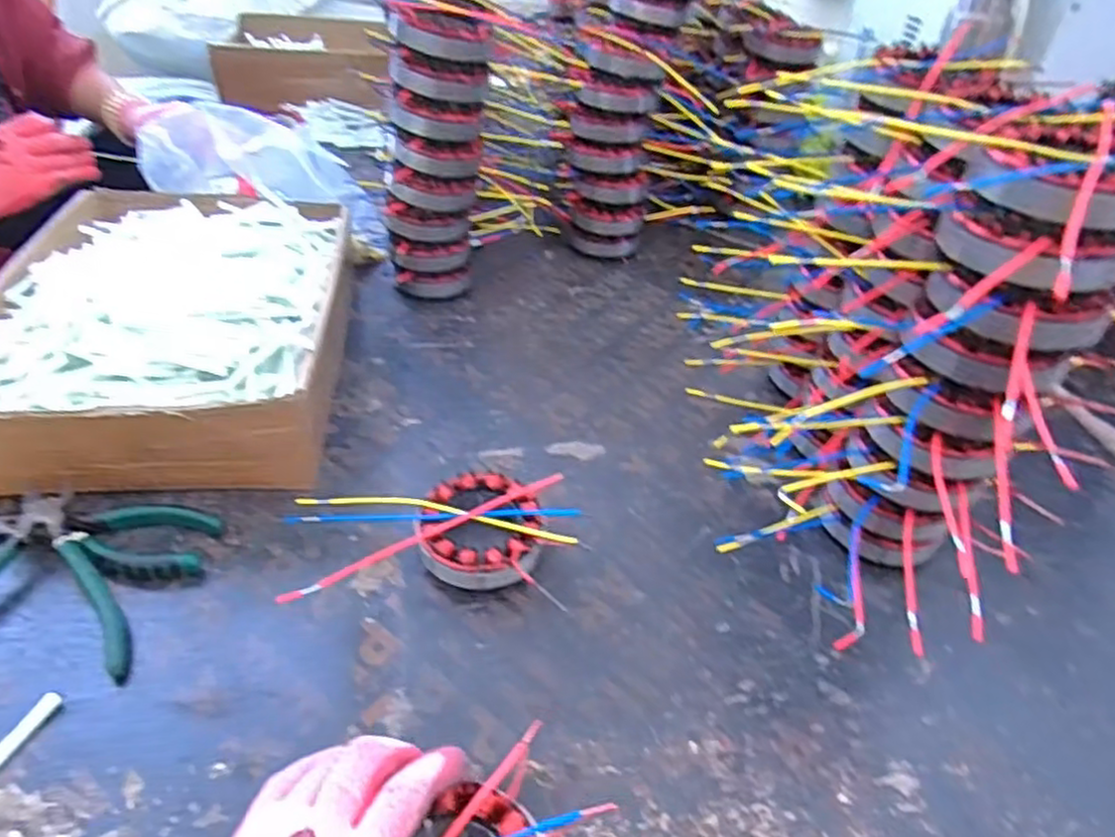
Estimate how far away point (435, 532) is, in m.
0.462
